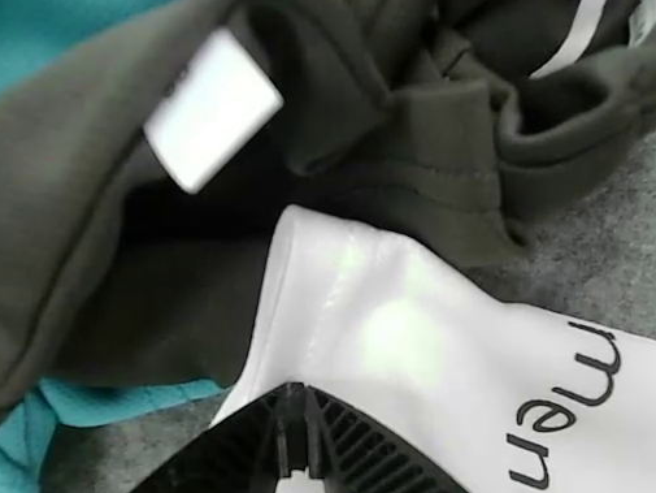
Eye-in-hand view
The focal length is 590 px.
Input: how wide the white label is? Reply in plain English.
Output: Maybe 1.1 cm.
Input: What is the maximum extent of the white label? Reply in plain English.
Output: It comes to about 1.6 cm.
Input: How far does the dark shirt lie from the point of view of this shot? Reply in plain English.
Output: About 7.0 cm from the camera.
